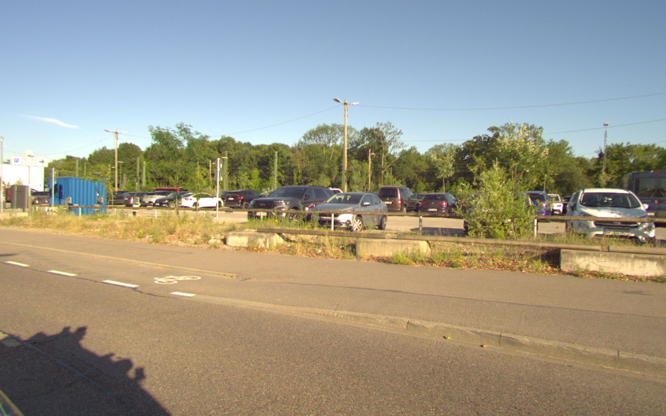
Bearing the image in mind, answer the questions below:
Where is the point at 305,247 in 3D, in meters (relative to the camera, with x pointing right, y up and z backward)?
(-0.70, -0.99, -10.71)

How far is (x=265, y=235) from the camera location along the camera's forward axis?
11.3 metres

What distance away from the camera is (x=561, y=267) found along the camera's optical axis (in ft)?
25.9

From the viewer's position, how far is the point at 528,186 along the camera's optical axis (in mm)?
9994

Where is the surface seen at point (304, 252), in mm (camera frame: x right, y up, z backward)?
(-719, -1068, -10388)

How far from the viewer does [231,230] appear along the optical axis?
1304cm

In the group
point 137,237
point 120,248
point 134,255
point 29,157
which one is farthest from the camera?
point 29,157

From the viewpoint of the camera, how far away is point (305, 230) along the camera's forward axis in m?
12.8

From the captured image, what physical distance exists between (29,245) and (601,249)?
15.8m

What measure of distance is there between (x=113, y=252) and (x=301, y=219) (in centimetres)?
564

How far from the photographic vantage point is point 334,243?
11177 millimetres

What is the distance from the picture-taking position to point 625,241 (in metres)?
8.56

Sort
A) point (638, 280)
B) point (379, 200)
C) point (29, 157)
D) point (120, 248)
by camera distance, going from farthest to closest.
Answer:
point (29, 157) → point (379, 200) → point (120, 248) → point (638, 280)

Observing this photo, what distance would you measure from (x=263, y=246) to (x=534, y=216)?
699 cm

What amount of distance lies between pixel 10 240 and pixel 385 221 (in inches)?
556

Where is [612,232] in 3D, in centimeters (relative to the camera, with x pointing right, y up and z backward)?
(575, -48, -866)

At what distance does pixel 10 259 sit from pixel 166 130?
7666 millimetres

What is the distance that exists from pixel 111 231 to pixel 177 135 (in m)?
4.41

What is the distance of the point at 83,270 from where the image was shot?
8831 millimetres

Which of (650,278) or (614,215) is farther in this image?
(614,215)

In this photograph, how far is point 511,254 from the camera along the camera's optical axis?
8946mm

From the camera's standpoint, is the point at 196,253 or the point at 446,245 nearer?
the point at 446,245

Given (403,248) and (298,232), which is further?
(298,232)
